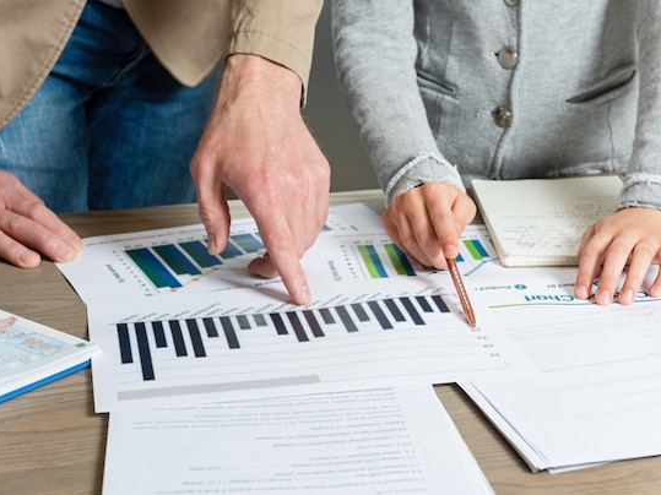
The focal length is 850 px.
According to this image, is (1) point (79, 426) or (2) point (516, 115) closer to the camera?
(1) point (79, 426)

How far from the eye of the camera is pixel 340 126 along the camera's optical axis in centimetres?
262

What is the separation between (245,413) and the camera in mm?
671

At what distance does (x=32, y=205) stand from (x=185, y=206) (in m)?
0.21

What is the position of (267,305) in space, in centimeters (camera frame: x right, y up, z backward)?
(-6, -6, -85)

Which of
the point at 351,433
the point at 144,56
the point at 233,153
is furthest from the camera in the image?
the point at 144,56

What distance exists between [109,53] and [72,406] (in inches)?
28.4

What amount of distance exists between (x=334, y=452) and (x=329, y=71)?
204cm

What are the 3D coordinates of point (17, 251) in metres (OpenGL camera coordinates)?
(-0.35, 0.00, -0.96)

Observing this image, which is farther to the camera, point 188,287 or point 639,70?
point 639,70

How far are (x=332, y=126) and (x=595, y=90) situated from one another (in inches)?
55.4

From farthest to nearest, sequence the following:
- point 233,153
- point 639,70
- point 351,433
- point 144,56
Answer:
point 144,56, point 639,70, point 233,153, point 351,433

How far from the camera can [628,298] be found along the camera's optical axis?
2.83 ft

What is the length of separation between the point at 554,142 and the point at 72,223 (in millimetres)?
713

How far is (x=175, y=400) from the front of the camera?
0.69 metres

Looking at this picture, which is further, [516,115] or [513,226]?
[516,115]

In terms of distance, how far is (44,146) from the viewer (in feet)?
4.17

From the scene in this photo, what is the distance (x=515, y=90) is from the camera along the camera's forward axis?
1.24m

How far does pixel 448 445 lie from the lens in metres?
0.64

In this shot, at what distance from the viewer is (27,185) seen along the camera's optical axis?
1290 millimetres

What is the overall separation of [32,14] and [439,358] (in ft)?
2.37

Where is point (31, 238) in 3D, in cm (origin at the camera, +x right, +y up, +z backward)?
(-34, 1, -98)

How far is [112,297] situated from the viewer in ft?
2.89
